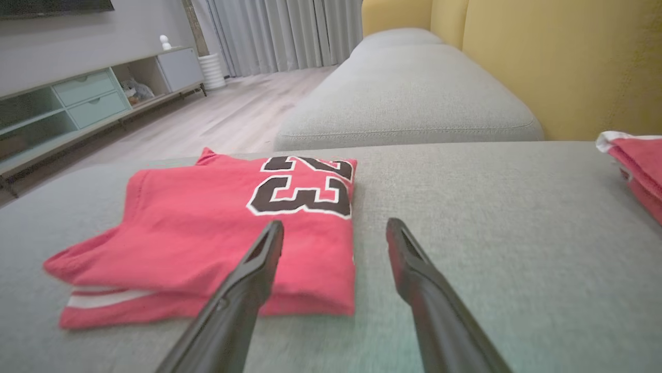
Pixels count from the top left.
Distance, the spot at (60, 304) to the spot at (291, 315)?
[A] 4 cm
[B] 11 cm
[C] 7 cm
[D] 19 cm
[D]
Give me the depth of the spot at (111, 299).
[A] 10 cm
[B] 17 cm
[B]
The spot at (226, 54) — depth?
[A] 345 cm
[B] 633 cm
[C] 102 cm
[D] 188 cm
[A]
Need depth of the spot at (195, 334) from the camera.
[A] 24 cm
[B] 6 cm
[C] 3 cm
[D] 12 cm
[B]
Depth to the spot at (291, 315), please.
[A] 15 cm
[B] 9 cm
[A]
